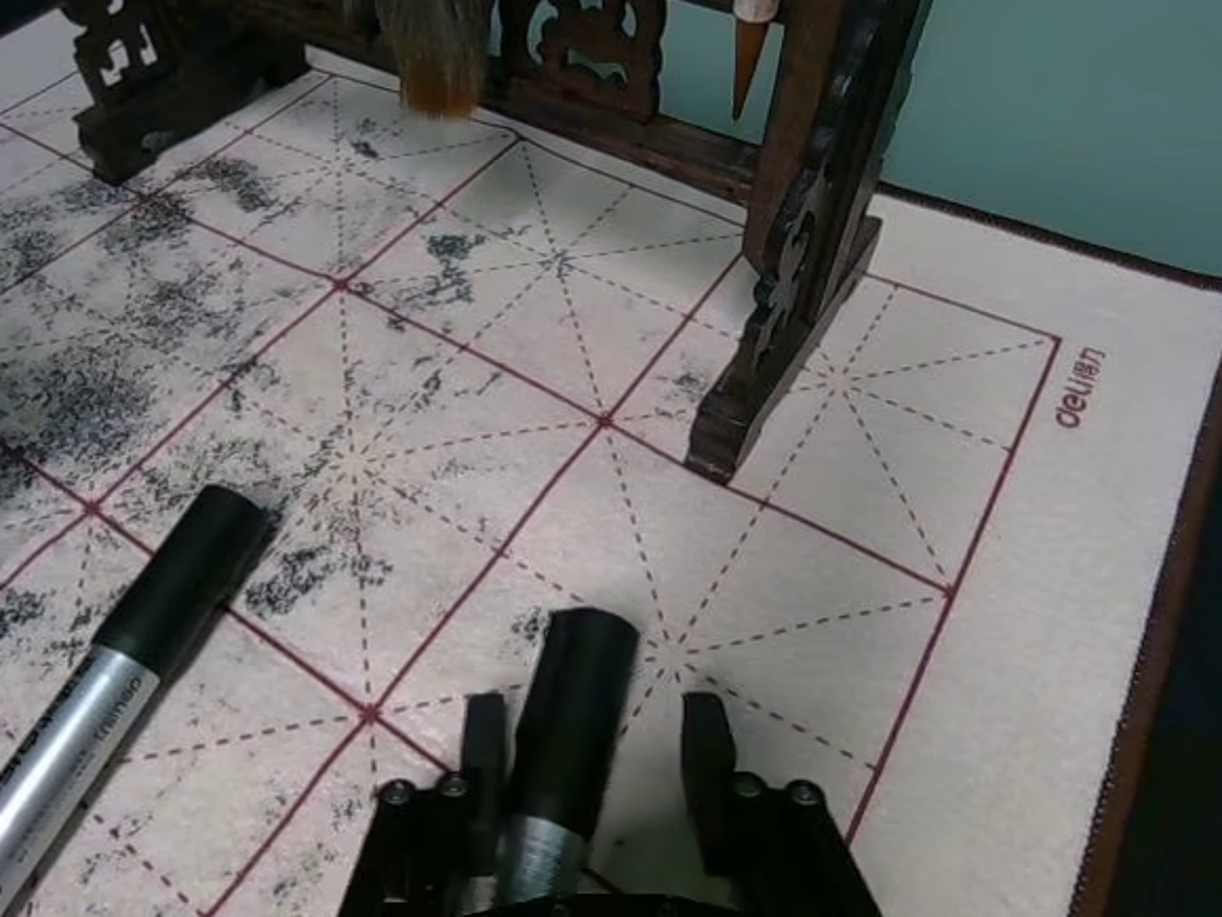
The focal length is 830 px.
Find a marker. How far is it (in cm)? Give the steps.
Position in the image: (154, 627)
Edge pixels: (43, 716), (106, 762)
Apparent size = √((106 − 43)² + (762 − 716)²) = 78 px
Actual size ≈ 1.6 cm
Depth = focal length × actual size / apparent size = 830 × 1.6 / 78 = 17.0 cm
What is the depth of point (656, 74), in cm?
20.8
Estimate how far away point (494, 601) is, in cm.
20.2
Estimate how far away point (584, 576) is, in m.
0.205
